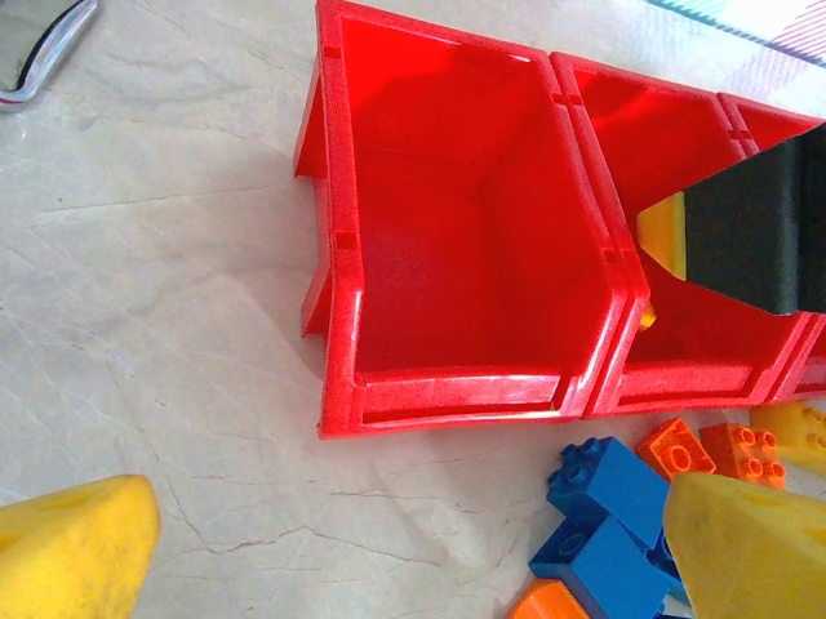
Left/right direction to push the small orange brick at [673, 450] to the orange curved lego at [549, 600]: left.
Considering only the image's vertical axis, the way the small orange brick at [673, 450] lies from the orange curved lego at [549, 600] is up.
